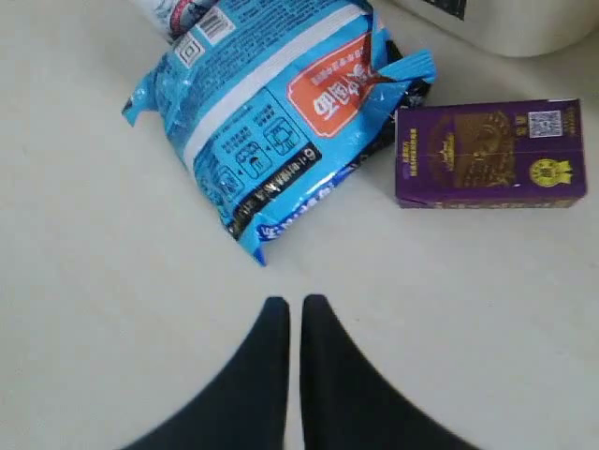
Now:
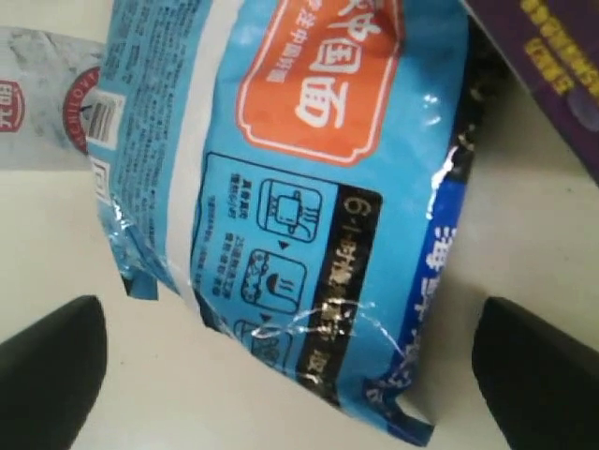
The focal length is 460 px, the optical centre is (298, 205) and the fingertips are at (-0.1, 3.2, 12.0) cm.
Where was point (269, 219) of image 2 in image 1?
[270, 134]
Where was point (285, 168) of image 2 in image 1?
[294, 119]
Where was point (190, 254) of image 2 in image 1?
[222, 123]
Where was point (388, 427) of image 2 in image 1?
[256, 249]
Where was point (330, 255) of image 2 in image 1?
[285, 165]
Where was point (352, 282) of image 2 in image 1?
[287, 181]
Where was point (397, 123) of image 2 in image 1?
[344, 135]
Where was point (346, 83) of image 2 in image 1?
[338, 106]
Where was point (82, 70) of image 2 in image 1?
out of view
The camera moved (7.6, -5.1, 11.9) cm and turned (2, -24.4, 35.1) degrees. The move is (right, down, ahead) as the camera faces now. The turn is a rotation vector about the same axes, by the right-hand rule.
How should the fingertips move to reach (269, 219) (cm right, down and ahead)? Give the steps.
Same point in image 1: (270, 134)
Lens distortion: small
Without the rotation = (270, 134) rotated by (-2, 24.4, -35.1) degrees = (426, 116)
Parallax in x = 426 - 269 = 157 px
Pixels from centre = 426 - 298 = 128 px
Depth = (focal length · move right - pixels from centre · move ahead) / parallax = (460 · 7.6 - 128 · 11.9) / 157 = (3496 - 1523.2) / 157 = 1972.8 / 157 = 12.6 cm
Right of the camera = (x - centre x) · depth / focal length = (269 - 298) · 12.6 / 460 = -0.8 cm
Down from the camera = (y - centre y) · depth / focal length = (219 - 205) · 12.6 / 460 = 0.4 cm
Offset = (right, down, depth) - fingertips = (-0.8, 0.4, 12.6) - (-0.1, 3.2, 12.0) = (-0.7, -2.8, 0.6) cm
Between the fingers? no
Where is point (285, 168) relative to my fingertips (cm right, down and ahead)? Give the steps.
Same point in image 1: (294, 119)
Lens distortion: small
Without the rotation = (294, 119) rotated by (-2, 24.4, -35.1) degrees = (438, 88)
Parallax in x = 438 - 285 = 153 px
Pixels from centre = 438 - 298 = 140 px
Depth = (focal length · move right - pixels from centre · move ahead) / parallax = (460 · 7.6 - 140 · 11.9) / 153 = (3496 - 1666) / 153 = 1830 / 153 = 12.0 cm
Right of the camera = (x - centre x) · depth / focal length = (285 - 298) · 12.0 / 460 = -0.3 cm
Down from the camera = (y - centre y) · depth / focal length = (168 - 205) · 12.0 / 460 = -1.0 cm
Offset = (right, down, depth) - fingertips = (-0.3, -1.0, 12.0) - (-0.1, 3.2, 12.0) = (-0.2, -4.2, 0.0) cm
Between the fingers? no
